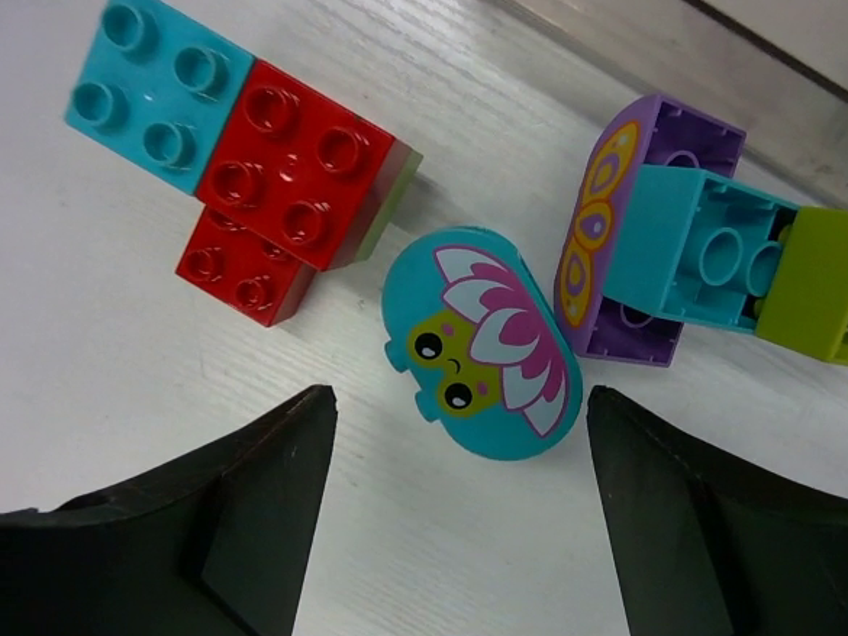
Would you say the square lime green four-bump brick at pixel column 845, row 303 is left or right of the gripper?

Right, that's it.

